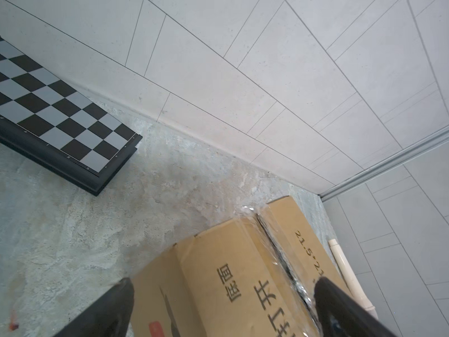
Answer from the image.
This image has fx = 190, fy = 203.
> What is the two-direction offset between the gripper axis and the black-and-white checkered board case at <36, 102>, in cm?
27.4 cm to the left; 6.0 cm up.
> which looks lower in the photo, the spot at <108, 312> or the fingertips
The spot at <108, 312>.
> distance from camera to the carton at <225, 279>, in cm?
15.3 cm.
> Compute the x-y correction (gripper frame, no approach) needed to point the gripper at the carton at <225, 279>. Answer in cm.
0.2 cm to the right; 4.9 cm down.
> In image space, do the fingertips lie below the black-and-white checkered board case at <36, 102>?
Yes.
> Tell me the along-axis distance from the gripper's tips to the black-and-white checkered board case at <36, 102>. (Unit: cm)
23.8 cm.
